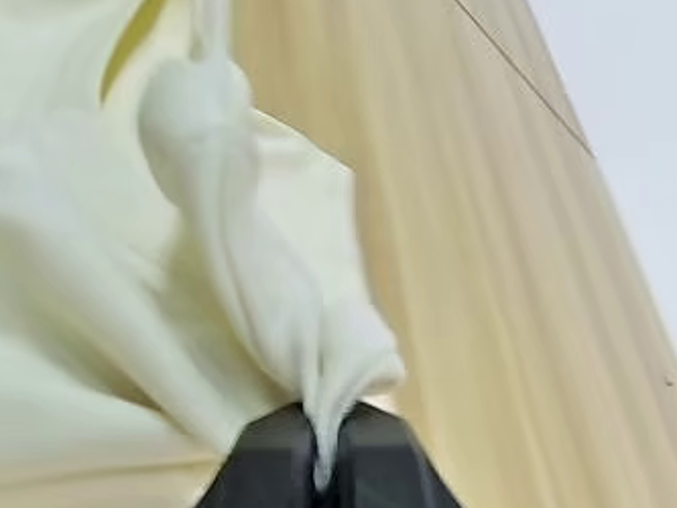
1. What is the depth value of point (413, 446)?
Depth: 76 millimeters.
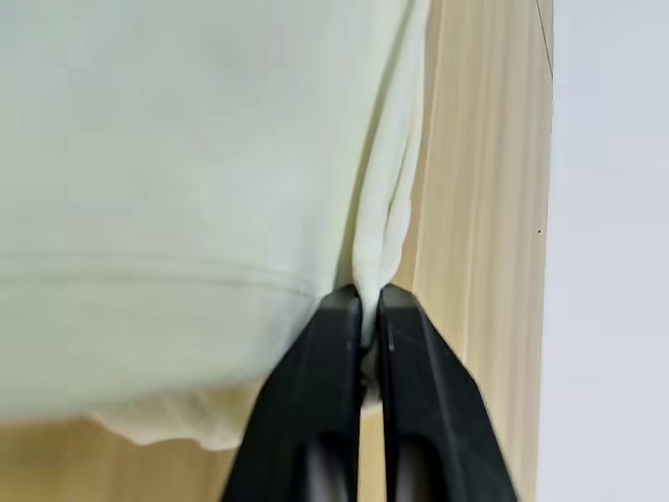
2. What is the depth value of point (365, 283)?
Depth: 83 millimeters.
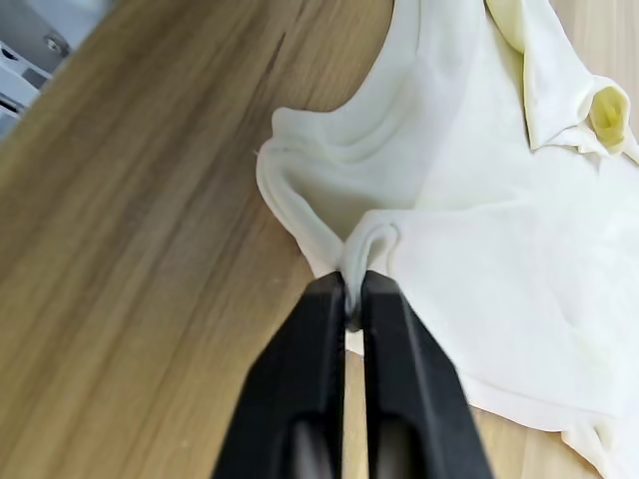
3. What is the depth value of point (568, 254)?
Depth: 198 millimeters.
